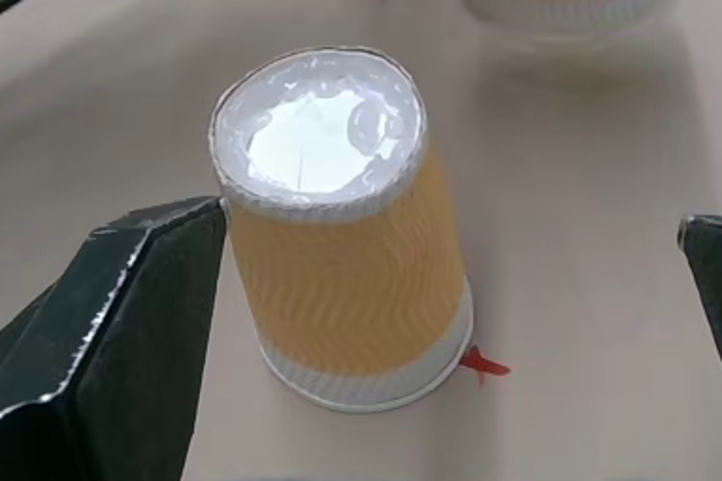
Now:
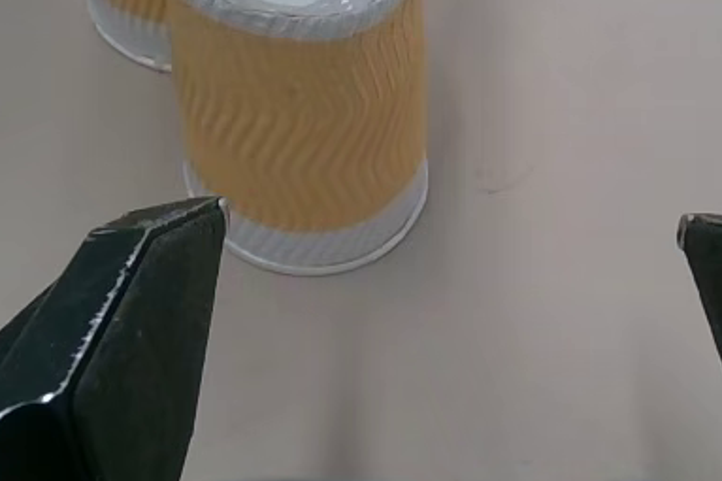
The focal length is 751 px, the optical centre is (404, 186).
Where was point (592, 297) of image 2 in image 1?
[670, 442]
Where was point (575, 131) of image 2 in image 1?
[653, 262]
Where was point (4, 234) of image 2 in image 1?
hidden
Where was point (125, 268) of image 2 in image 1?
on the gripper
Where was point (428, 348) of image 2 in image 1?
out of view
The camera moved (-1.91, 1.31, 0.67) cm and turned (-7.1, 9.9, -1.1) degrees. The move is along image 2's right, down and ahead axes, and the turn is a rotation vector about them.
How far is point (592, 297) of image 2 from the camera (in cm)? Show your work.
In image 1: (670, 442)
Lens distortion: small
With the camera's turn undone = (670, 442) rotated by (7.1, -9.9, 1.1) degrees = (521, 337)
Shift in x = 521 - 592 = -71 px
Pixels from centre = 521 - 404 = 117 px
Depth = (focal length × move right - pixels from centre × move ahead) / shift = (751 × (-1.91) - 117 × 0.67) / (-71) = (-1434.41 - 78.39) / (-71) = -1512.8 / (-71) = 21.3 cm
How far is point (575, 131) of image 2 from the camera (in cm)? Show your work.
In image 1: (653, 262)
Lens distortion: small
With the camera's turn undone = (653, 262) rotated by (7.1, -9.9, 1.1) degrees = (514, 171)
Shift in x = 514 - 575 = -61 px
Pixels from centre = 514 - 404 = 110 px
Depth = (focal length × move right - pixels from centre × move ahead) / shift = (751 × (-1.91) - 110 × 0.67) / (-61) = (-1434.41 - 73.7) / (-61) = -1508.11 / (-61) = 24.7 cm
